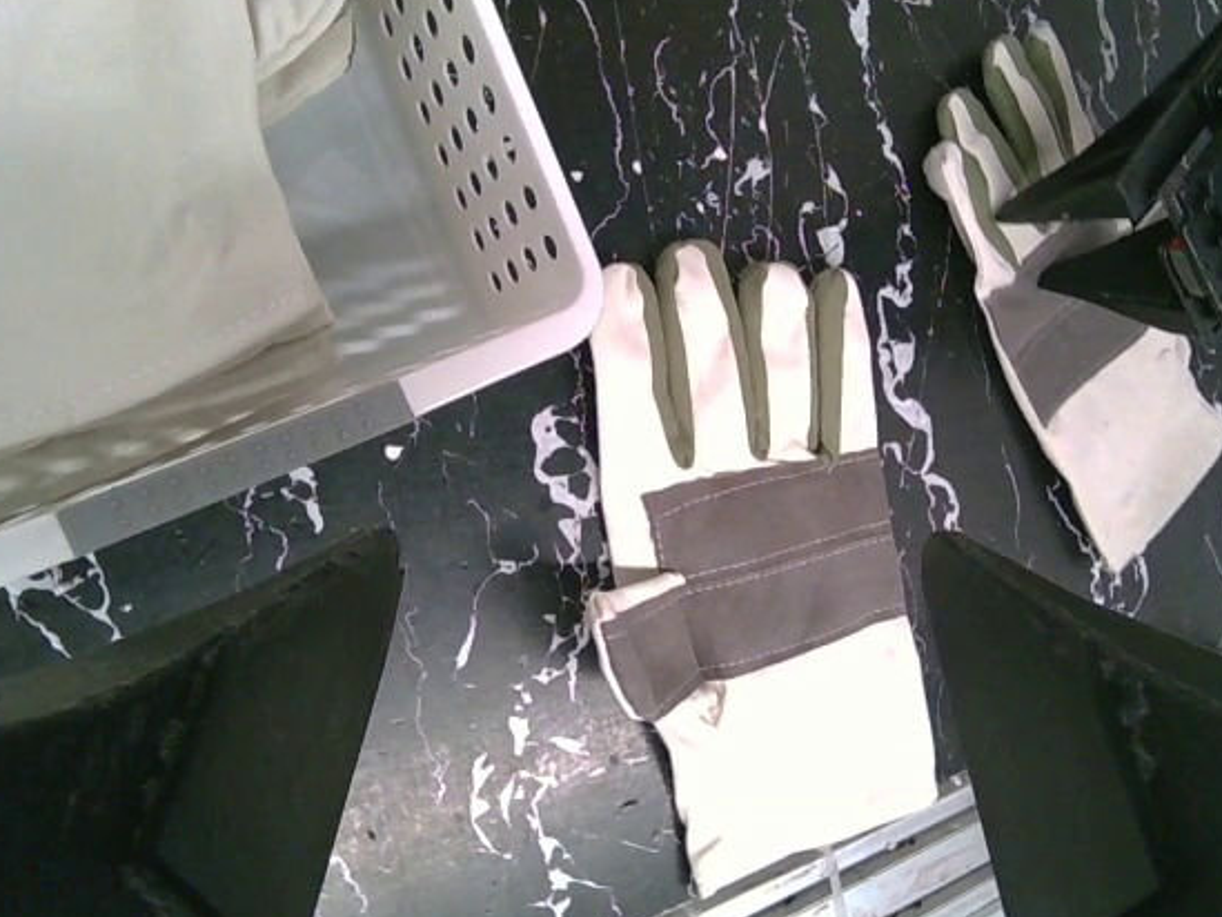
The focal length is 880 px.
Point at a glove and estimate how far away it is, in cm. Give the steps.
Position in the image: (753, 633)
Opposite edges: (690, 243), (788, 854)
Size in the image = sqrt((788 - 690)**2 + (854 - 243)**2) = 619 px
True size ~ 25.0 cm
Depth = focal length * true size / size in the image = 880 * 25.0 / 619 = 35.5 cm
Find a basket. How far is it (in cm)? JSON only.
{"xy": [441, 232], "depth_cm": 30.5}
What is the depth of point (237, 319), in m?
0.220
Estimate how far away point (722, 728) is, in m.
0.335
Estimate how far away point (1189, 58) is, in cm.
36.0
